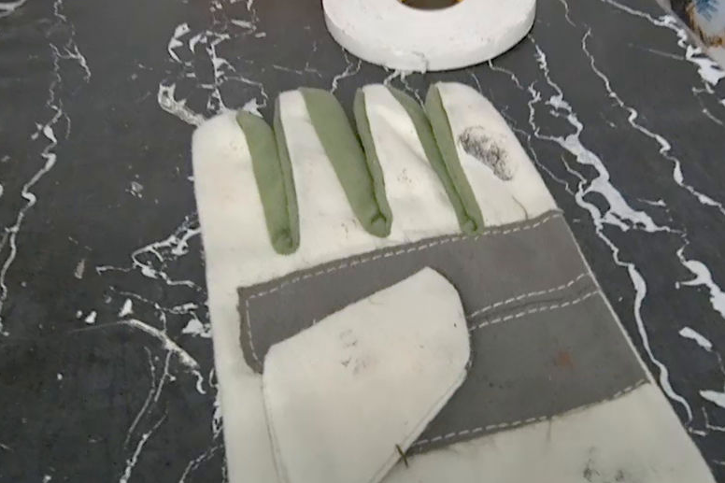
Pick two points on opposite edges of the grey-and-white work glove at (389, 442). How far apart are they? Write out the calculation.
Real span ≈ 13.9 cm
Edges: (228, 460), (671, 411)
Apparent span = √((671 - 228)² + (460 - 411)²) = 446 px
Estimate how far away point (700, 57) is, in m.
0.34
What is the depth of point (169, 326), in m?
0.23
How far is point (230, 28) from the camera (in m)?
0.35
